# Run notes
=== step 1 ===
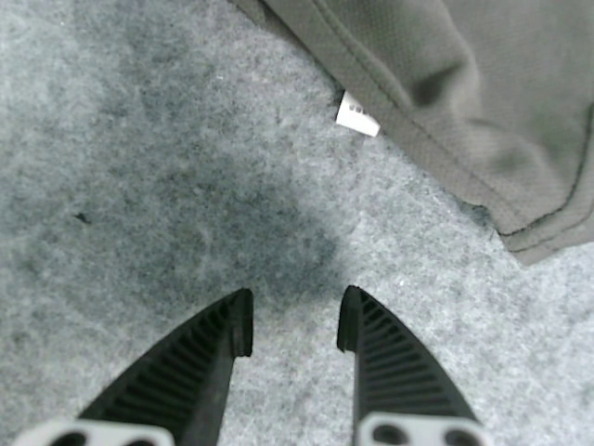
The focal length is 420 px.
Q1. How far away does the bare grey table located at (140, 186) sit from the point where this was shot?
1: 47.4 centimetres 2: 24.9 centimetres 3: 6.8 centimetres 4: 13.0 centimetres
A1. 4

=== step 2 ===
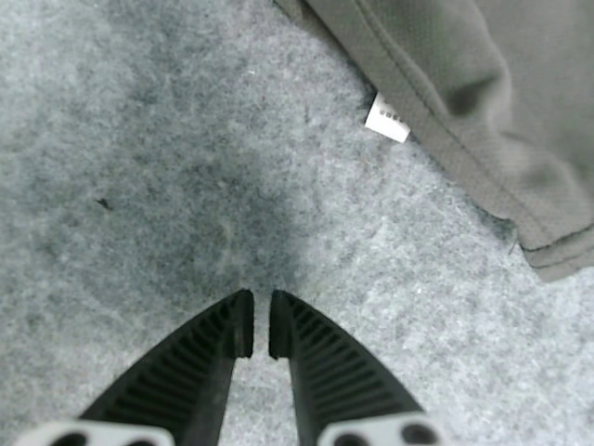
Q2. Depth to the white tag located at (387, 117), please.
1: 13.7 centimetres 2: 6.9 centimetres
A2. 1

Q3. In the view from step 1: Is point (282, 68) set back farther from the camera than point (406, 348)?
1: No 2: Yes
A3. 2

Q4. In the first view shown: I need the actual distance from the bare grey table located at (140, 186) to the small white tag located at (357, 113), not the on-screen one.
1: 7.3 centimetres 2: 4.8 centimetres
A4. 1

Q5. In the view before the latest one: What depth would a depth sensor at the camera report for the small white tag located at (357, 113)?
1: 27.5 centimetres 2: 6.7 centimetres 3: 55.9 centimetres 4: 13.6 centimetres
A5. 4

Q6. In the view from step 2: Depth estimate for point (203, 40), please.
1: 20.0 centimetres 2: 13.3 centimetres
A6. 2

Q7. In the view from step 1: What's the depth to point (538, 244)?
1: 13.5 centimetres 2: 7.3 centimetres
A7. 1

